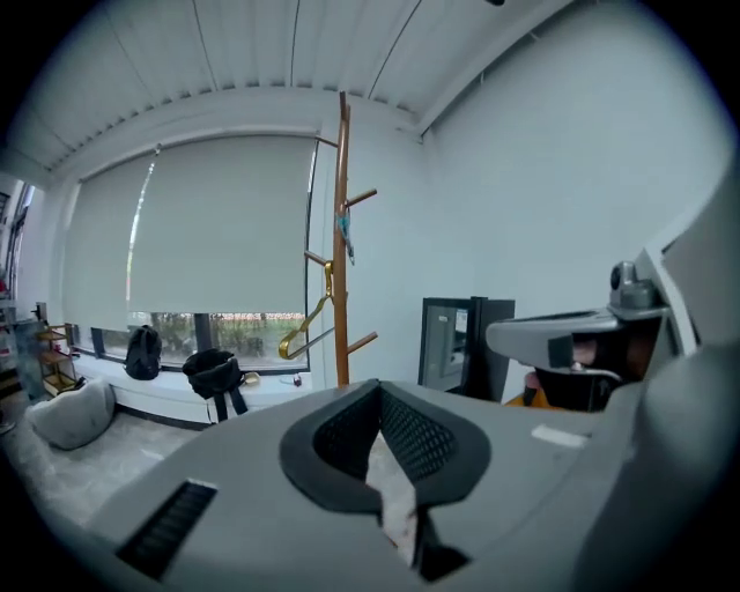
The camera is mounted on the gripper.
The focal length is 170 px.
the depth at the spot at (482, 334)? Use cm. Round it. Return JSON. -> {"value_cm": 71}
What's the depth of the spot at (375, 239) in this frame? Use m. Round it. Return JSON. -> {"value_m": 1.27}
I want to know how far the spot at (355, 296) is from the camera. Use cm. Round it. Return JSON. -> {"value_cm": 122}
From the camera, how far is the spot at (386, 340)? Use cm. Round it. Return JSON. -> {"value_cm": 129}
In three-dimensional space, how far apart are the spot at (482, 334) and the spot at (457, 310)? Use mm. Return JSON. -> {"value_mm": 164}
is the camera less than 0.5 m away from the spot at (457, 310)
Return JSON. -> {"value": false}
